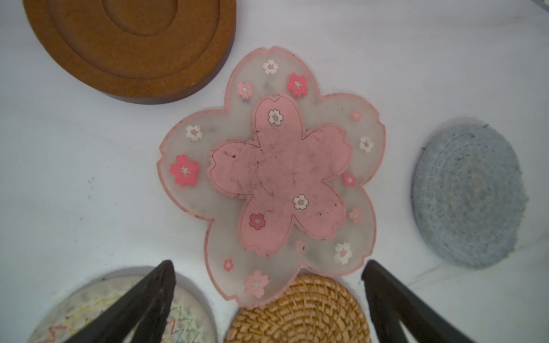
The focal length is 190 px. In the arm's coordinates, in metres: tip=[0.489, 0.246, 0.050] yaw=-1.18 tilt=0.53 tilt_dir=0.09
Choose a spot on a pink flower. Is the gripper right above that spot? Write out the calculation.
Pink flower: at (186, 169)
Spot straight below the gripper: (257, 246)
Error right in the picture ≈ -0.045 m
Error up in the picture ≈ 0.047 m
Picture right, in the arm's axes = (cos(yaw), sin(yaw)) = (cos(-1.18), sin(-1.18)) = (0.381, -0.925)
Picture up, in the arm's axes = (-sin(yaw), cos(yaw)) = (0.925, 0.381)
Move = error right × picture right + error up × picture up = -0.045 × (0.381, -0.925) + 0.047 × (0.925, 0.381) = (0.026, 0.060) m
Target = tip + move = (0.489, 0.246) + (0.026, 0.060) = (0.515, 0.306) m
Distance to move = √(0.026² + 0.060²) = 0.065 m
Lined up (within 0.02 m)? 0.065 ≥ 0.02, so no
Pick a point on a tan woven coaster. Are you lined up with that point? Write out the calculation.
Tan woven coaster: at (317, 313)
Spot straight below the gripper: (257, 246)
Error right in the picture ≈ 0.041 m
Error up in the picture ≈ -0.045 m
Picture right, in the arm's axes = (cos(yaw), sin(yaw)) = (cos(-1.18), sin(-1.18)) = (0.381, -0.925)
Picture up, in the arm's axes = (-sin(yaw), cos(yaw)) = (0.925, 0.381)
Move = error right × picture right + error up × picture up = 0.041 × (0.381, -0.925) + (-0.045) × (0.925, 0.381) = (-0.026, -0.055) m
Target = tip + move = (0.489, 0.246) + (-0.026, -0.055) = (0.463, 0.191) m
Distance to move = √((-0.026)² + (-0.055)²) = 0.061 m
Lined up (within 0.02 m)? 0.061 ≥ 0.02, so no
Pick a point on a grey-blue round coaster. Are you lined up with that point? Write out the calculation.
Grey-blue round coaster: at (469, 198)
Spot straight below the gripper: (257, 246)
Error right in the picture ≈ 0.167 m
Error up in the picture ≈ 0.024 m
Picture right, in the arm's axes = (cos(yaw), sin(yaw)) = (cos(-1.18), sin(-1.18)) = (0.381, -0.925)
Picture up, in the arm's axes = (-sin(yaw), cos(yaw)) = (0.925, 0.381)
Move = error right × picture right + error up × picture up = 0.167 × (0.381, -0.925) + 0.024 × (0.925, 0.381) = (0.086, -0.145) m
Target = tip + move = (0.489, 0.246) + (0.086, -0.145) = (0.575, 0.101) m
Distance to move = √(0.086² + (-0.145)²) = 0.169 m
Lined up (within 0.02 m)? 0.169 ≥ 0.02, so no
